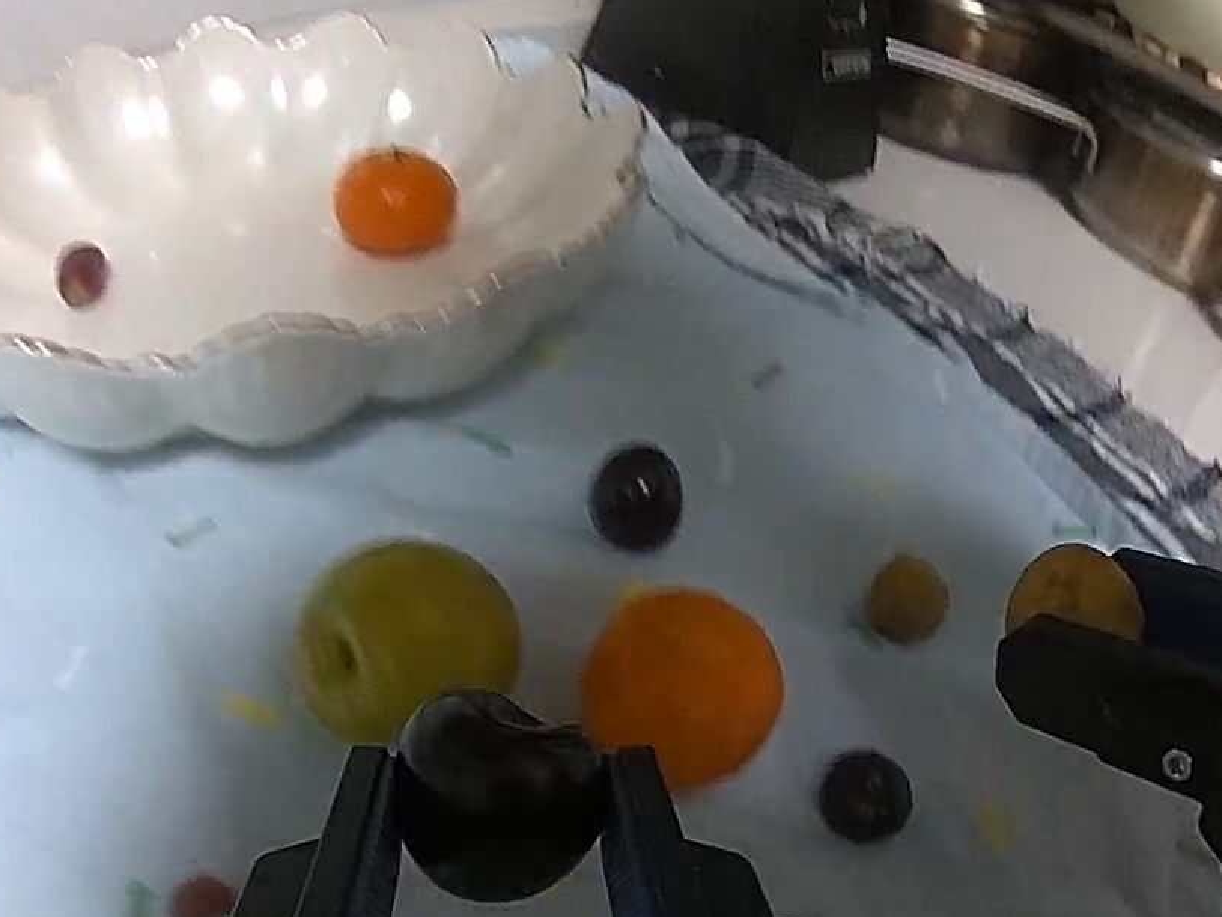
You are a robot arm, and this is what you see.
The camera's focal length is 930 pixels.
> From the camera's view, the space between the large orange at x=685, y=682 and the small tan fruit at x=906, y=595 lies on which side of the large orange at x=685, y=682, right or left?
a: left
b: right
b
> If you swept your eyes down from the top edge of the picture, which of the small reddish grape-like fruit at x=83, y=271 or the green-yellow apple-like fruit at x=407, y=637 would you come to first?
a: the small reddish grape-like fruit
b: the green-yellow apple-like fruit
a
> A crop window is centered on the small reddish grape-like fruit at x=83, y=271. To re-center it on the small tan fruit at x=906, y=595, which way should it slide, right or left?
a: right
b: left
a
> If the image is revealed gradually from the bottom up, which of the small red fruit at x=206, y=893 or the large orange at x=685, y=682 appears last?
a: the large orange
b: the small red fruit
a
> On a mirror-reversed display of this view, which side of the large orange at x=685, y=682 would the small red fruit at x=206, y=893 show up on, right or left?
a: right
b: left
a
